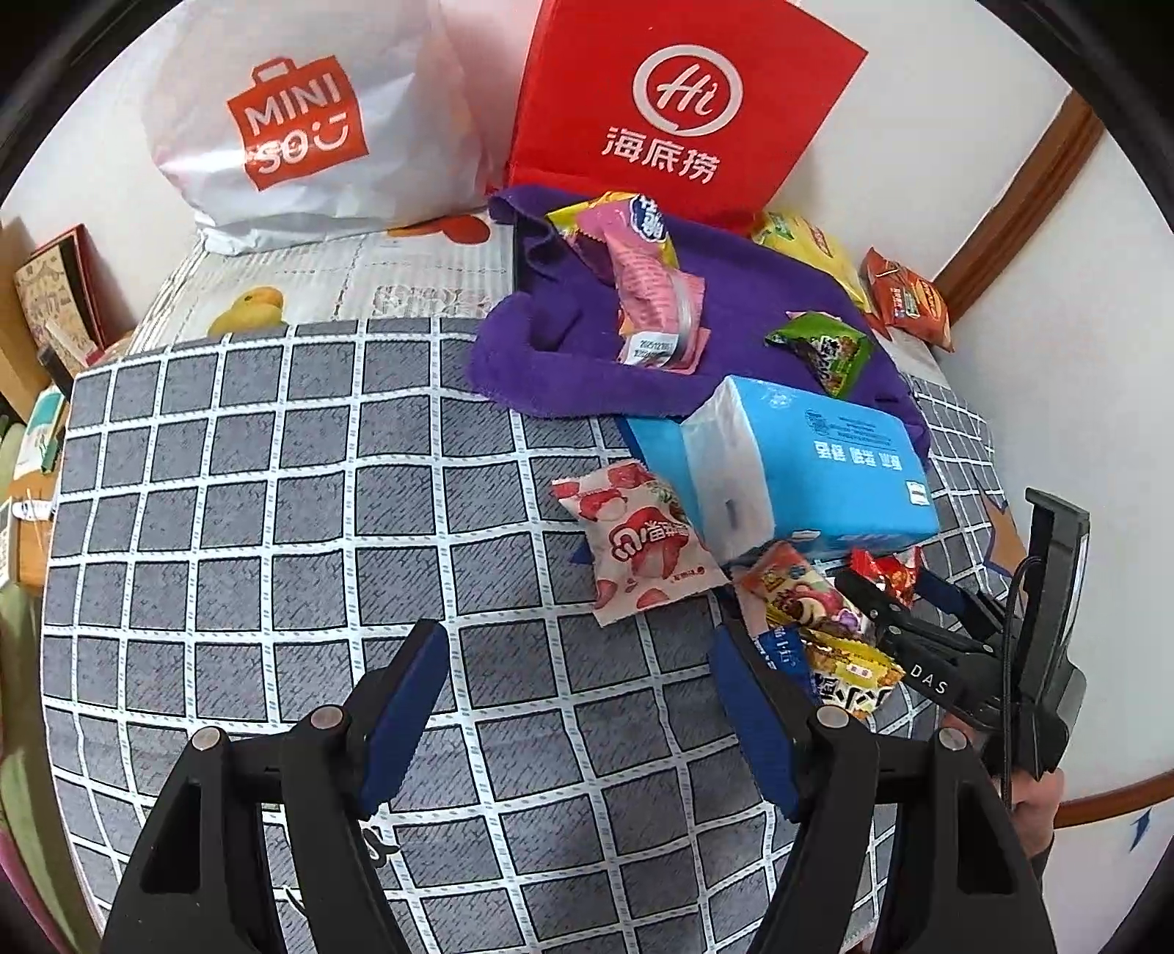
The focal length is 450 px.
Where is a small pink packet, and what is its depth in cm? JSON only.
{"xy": [650, 555], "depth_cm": 19.5}
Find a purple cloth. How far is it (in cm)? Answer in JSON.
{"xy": [532, 376], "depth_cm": 20.8}
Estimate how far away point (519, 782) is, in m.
0.15
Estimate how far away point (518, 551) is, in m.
0.20
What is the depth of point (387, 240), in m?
0.27
